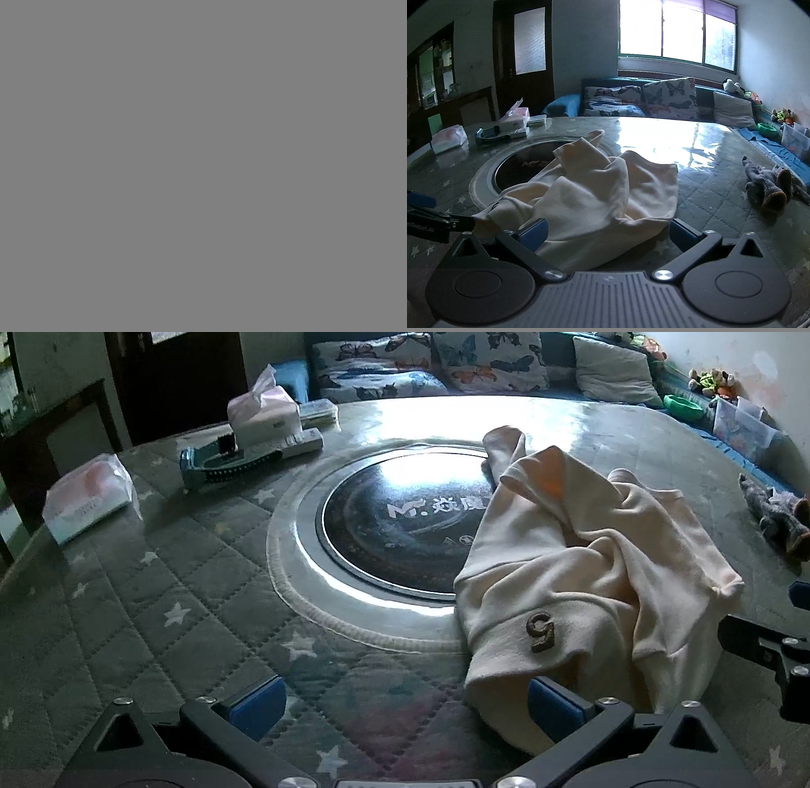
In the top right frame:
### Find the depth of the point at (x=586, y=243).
19.5 cm

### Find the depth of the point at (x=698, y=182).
41.0 cm

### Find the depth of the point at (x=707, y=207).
34.3 cm

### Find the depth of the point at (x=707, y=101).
160.7 cm

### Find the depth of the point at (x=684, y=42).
225.2 cm

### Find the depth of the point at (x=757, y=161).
47.5 cm

